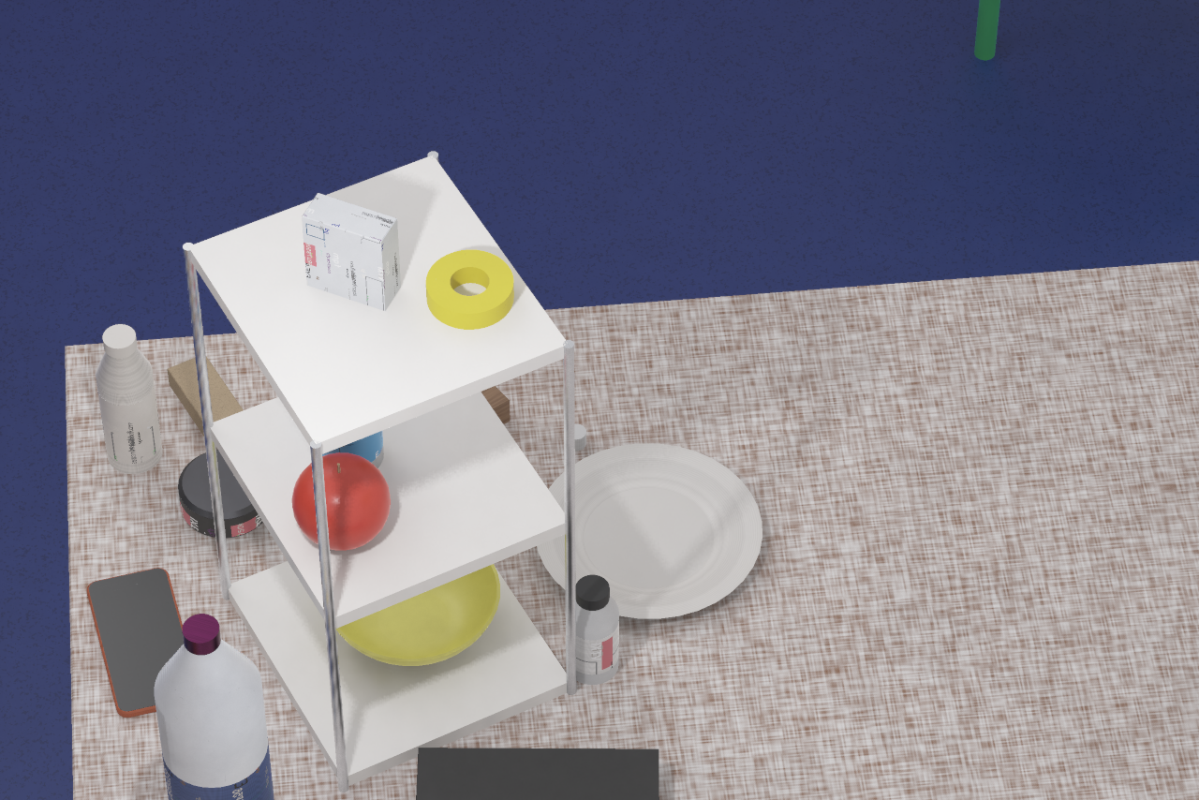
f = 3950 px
Prompt: How much farther from the camera is the plate seen at x=658, y=528 than the box seen at x=351, y=251?
Response: The plate seen at x=658, y=528 is farther by 0.48 metres.

Prompt: What's the camera's distance to the bottle seen at x=212, y=719?
Response: Approximately 3.19 metres.

Prompt: Give the depth of pixel x=152, y=386 relative to the camera.
Response: It's 3.61 metres away.

Prompt: What is the depth value of pixel x=191, y=276?
Response: Maybe 3.26 metres.

Prompt: Which of pixel x=30, y=143 or pixel x=390, y=481 is the shorter distance from the camera?
Response: Pixel x=390, y=481 is the nearer one.

Prompt: Work out how far pixel x=512, y=443 is from the camera's viewpoint.
Response: It's 3.39 metres away.

